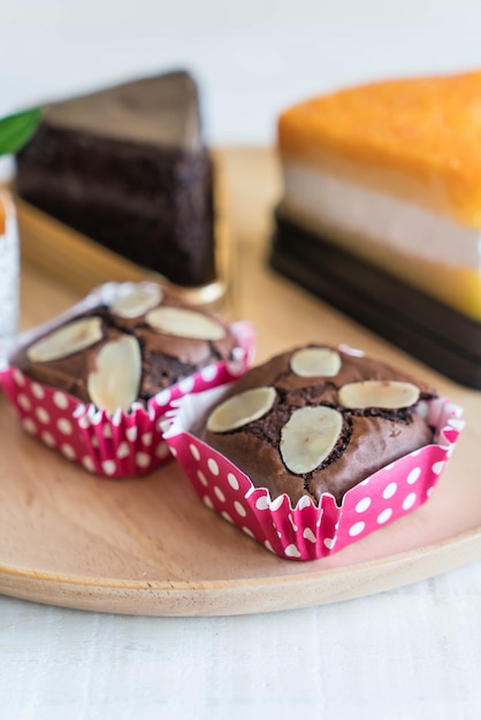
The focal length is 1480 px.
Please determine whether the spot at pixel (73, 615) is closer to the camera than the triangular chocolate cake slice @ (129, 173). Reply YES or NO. YES
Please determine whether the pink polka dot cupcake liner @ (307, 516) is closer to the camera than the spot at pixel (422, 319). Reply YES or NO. YES
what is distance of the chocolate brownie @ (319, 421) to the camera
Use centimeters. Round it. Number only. 34
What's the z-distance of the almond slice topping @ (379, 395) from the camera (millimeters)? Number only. 350
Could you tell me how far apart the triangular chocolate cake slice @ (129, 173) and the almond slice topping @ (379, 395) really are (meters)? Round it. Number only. 0.13
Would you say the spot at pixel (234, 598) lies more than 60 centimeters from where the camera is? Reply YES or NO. NO
